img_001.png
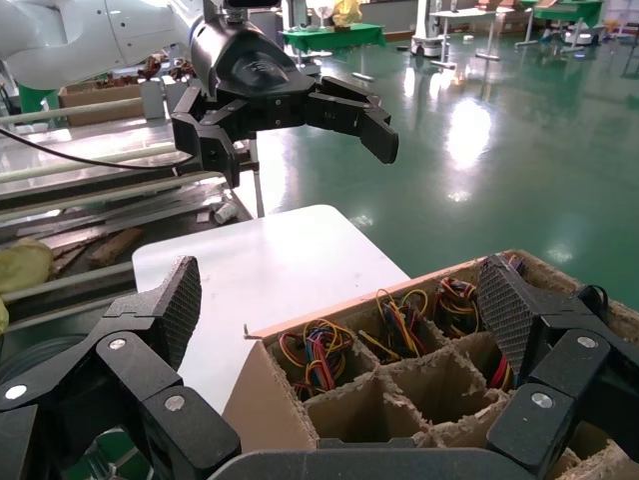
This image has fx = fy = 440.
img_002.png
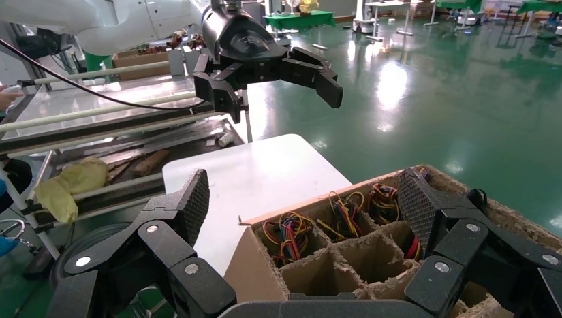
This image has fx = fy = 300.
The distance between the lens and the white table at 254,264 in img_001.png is 1.0 m.
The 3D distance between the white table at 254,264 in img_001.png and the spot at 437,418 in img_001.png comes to 0.6 m.
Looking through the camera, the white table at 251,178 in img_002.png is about 1.0 m away.
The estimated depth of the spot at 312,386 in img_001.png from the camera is 0.4 m.
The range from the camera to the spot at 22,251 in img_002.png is 1.6 m.
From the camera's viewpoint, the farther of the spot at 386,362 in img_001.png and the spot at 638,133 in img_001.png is the spot at 638,133 in img_001.png.
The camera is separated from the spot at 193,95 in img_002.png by 1.4 m.
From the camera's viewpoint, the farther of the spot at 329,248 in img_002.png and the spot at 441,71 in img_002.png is the spot at 441,71 in img_002.png.
